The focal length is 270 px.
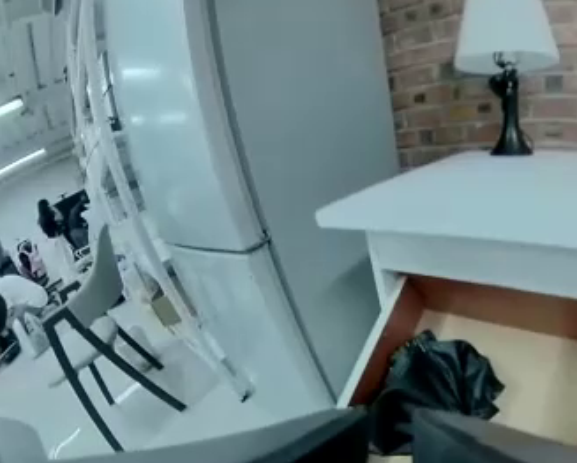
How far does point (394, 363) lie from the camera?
291mm

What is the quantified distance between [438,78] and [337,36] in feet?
1.012

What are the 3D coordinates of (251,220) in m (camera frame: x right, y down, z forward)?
(-0.058, -0.018, 0.441)

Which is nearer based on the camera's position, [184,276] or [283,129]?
[283,129]

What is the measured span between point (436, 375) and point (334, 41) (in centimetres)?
64.5

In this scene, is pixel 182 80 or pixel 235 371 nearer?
pixel 182 80

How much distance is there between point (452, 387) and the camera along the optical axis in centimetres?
22.3

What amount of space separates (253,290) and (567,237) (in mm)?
460

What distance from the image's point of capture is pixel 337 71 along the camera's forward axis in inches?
21.44

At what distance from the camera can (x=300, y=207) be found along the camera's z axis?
19.91 inches

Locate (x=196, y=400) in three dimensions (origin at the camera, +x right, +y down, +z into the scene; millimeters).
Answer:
(-546, 851, 1318)

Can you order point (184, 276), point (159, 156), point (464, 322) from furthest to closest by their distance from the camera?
point (184, 276), point (159, 156), point (464, 322)

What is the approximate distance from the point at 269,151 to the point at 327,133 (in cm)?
15.1

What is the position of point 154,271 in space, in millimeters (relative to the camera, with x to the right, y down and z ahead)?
(-426, 112, 866)

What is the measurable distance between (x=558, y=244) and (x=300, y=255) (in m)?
0.422

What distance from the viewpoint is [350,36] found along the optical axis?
0.559 meters

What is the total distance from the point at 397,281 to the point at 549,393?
0.258m

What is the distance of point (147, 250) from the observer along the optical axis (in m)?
0.840

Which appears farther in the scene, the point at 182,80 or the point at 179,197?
the point at 179,197

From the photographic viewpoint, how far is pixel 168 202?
0.602m

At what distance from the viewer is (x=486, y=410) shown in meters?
0.199

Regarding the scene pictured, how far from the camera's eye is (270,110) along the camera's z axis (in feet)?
1.476

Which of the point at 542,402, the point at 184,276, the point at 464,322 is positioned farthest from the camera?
the point at 184,276
